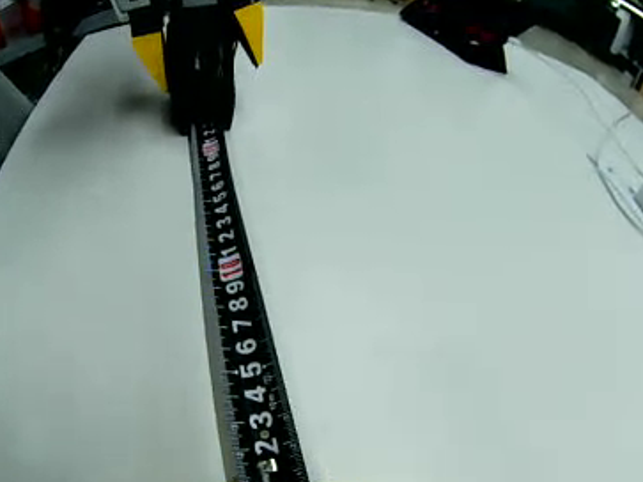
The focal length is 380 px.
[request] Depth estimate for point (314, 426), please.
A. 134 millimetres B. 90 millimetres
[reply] A
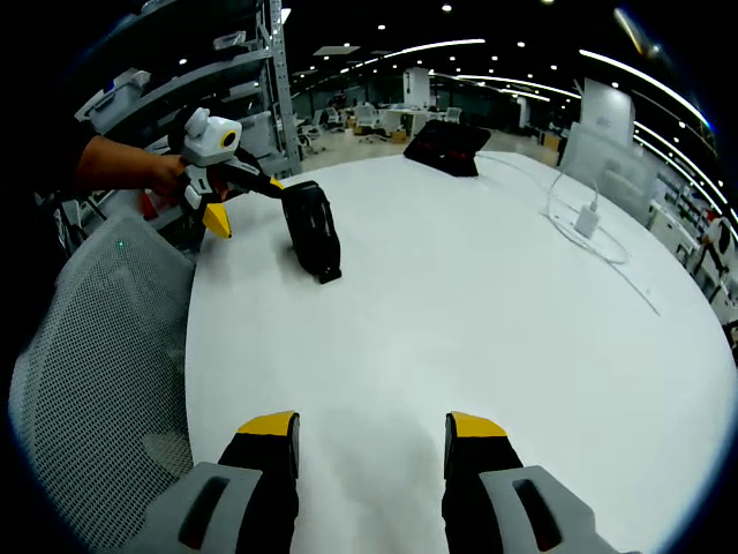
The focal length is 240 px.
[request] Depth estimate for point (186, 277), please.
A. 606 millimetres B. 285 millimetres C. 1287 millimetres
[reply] B
